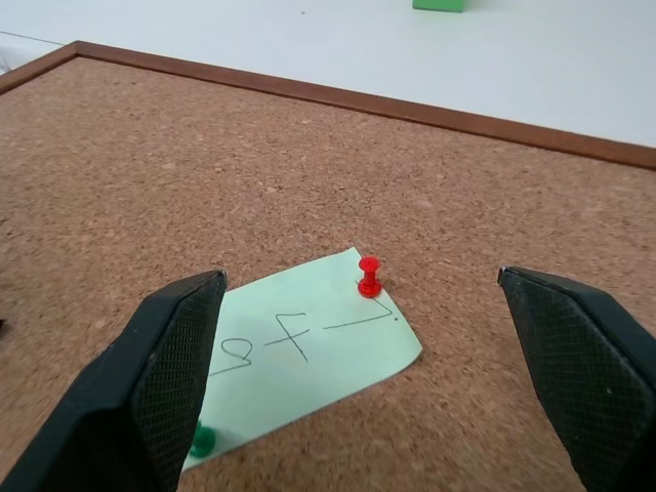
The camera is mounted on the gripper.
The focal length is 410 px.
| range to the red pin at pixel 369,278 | 135 mm |
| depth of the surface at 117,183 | 184 mm |
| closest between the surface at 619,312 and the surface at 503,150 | the surface at 619,312 |
